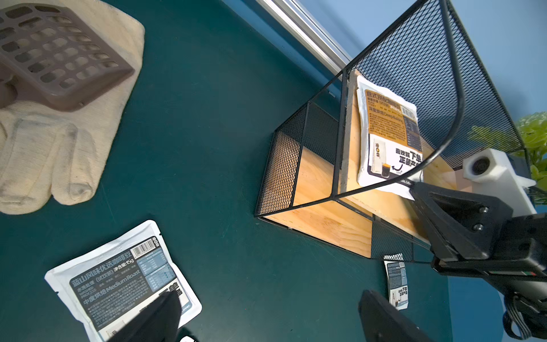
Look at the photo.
Less than 0.1 m between the lens and the yellow-brown coffee bag @ [388, 130]? Reply YES or NO.
NO
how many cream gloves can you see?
there's one cream glove.
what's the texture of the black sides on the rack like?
they're a fine mesh full of tiny holes.
I want to know how far the point at [215, 321] is from the camera.
About 0.247 m
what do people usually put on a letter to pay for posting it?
a postage stamp
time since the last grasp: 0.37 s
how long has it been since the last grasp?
it's been 0.37 s since the last grasp.
What depth does the camera see the point at [196, 16] at?
About 0.313 m
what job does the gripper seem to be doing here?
it looks like it's putting packets onto the rack.
